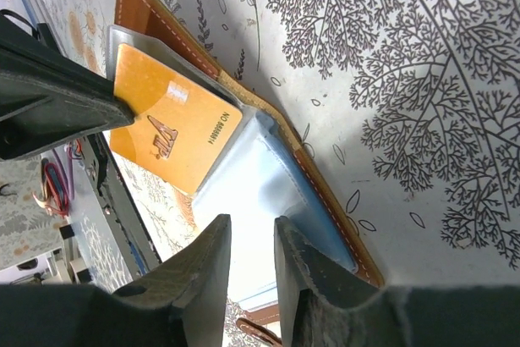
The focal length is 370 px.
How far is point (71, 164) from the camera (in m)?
0.56
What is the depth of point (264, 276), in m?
0.17
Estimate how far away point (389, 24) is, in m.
0.10
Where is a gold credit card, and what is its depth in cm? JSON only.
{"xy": [177, 135], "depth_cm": 17.2}
